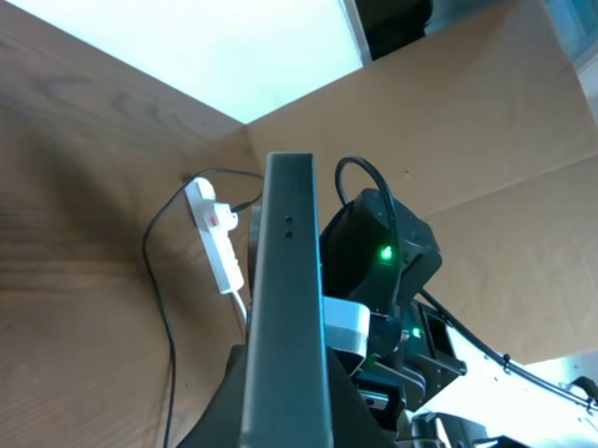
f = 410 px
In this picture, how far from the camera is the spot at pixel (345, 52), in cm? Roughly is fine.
94 centimetres

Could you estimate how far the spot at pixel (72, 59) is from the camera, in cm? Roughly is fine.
55 centimetres

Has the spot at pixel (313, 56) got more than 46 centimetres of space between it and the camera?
yep

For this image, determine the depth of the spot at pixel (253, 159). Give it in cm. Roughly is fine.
113 centimetres

